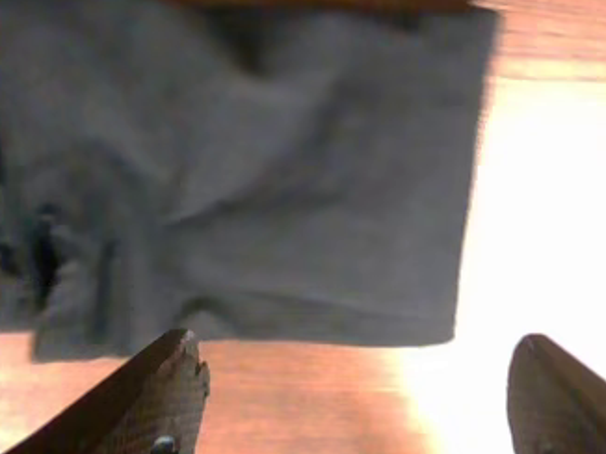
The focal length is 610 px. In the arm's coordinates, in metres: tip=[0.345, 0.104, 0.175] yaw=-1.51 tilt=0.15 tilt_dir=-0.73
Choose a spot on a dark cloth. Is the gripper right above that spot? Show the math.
Dark cloth: pixel (92, 164)
Spot straight below the gripper: (314, 106)
Error right in the picture ~ -0.088 m
Error up in the picture ~ -0.021 m
Picture right, in the arm's axes = (cos(yaw), sin(yaw)) = (cos(-1.51), sin(-1.51)) = (0.061, -0.998)
Picture up, in the arm's axes = (-sin(yaw), cos(yaw)) = (0.998, 0.061)
Move = error right * picture right + error up * picture up = -0.088 * (0.061, -0.998) + (-0.021) * (0.998, 0.061) = (-0.026, 0.087) m
Target = tip + move = (0.345, 0.104) + (-0.026, 0.087) = (0.319, 0.191) m
Length of the move = sqrt((-0.026)**2 + 0.087**2) = 0.091 m
Lined up (within 0.02 m)? 0.091 >= 0.02, so no
